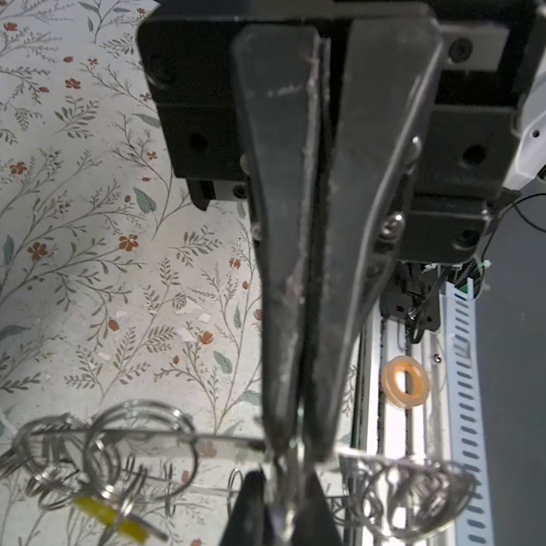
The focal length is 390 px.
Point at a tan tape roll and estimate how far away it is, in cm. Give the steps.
Pixel: (400, 364)
Opposite edges: (380, 382), (429, 382)
Size in the image = 429 − 380 = 49 px
Physical size ≈ 5.1 cm
Distance from the camera = focal length × physical size / size in the image = 390 × 5.1 / 49 = 40.6 cm
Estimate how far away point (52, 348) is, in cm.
31.6
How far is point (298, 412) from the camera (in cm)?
6.8
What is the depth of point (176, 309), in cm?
36.3
